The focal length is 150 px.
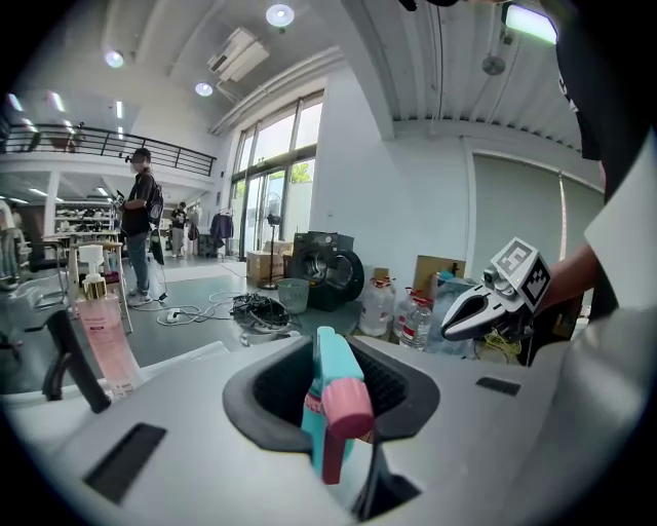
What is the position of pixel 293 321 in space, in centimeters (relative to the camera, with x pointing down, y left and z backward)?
(59.0, 34.2, -145.1)

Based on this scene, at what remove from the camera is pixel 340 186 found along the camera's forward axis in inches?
94.74

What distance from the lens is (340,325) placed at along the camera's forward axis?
57.87 inches

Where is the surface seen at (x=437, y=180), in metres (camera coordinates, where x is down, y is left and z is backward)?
(-1.087, -1.479, -1.714)

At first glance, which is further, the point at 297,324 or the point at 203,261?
the point at 203,261

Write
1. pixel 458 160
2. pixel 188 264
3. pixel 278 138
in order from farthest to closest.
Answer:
pixel 278 138 > pixel 188 264 > pixel 458 160

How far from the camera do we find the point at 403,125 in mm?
1783

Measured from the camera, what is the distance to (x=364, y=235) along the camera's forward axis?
89.89 inches

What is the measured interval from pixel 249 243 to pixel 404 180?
3964mm

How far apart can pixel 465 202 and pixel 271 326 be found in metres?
2.63

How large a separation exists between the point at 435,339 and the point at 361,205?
2.00m

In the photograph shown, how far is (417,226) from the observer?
6.280ft

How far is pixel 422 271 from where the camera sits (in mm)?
1888

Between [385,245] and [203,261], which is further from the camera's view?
[203,261]

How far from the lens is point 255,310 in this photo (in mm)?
1309

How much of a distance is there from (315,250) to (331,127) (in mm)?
2439

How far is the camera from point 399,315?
162.4 cm
